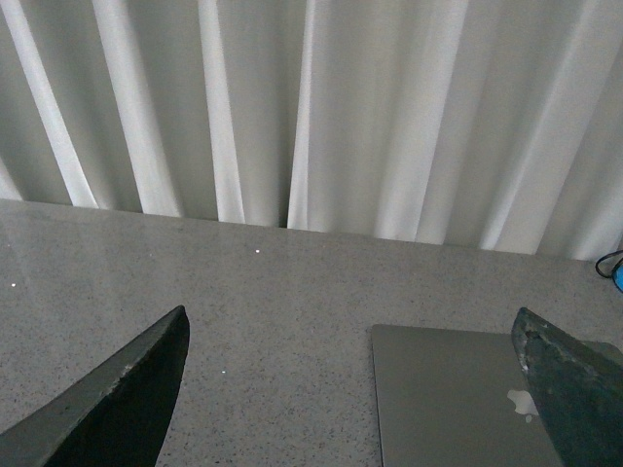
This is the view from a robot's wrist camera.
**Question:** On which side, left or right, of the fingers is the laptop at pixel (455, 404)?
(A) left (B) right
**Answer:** B

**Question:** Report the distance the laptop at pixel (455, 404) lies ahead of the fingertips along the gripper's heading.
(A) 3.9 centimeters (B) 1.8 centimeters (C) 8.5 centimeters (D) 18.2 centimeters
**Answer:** D

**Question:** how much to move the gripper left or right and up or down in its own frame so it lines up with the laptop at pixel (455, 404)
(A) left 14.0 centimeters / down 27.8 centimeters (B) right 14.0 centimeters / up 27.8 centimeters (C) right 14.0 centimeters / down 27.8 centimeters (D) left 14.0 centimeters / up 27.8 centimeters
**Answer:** C

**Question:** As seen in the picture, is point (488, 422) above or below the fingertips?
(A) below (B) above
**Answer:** A

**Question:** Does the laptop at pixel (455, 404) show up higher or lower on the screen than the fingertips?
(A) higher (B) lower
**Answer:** B

